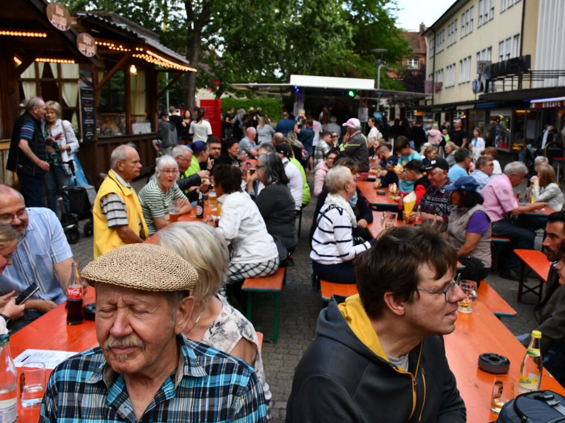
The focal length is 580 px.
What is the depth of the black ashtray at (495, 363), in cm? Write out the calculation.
Opposite edges: (477, 360), (509, 367)
Real span ≈ 16.9 cm
Span in the image = √((509 − 477)² + (367 − 360)²) = 33 px
Depth = focal length × real span / span in the image = 580 × 16.9 / 33 = 297.0 cm
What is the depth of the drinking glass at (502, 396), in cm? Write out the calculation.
Opposite edges: (504, 375), (497, 414)
Real span ≈ 19.1 cm
Span in the image = √((504 − 497)² + (414 − 375)²) = 40 px
Depth = focal length × real span / span in the image = 580 × 19.1 / 40 = 276.9 cm
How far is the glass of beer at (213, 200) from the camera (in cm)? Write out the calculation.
Opposite edges: (210, 191), (213, 207)
Real span ≈ 20.3 cm
Span in the image = √((213 − 210)² + (207 − 191)²) = 16 px
Depth = focal length × real span / span in the image = 580 × 20.3 / 16 = 735.9 cm
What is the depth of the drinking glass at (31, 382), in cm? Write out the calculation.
Opposite edges: (33, 362), (33, 407)
Real span ≈ 19.2 cm
Span in the image = 407 − 362 = 45 px
Depth = focal length × real span / span in the image = 580 × 19.2 / 45 = 247.5 cm
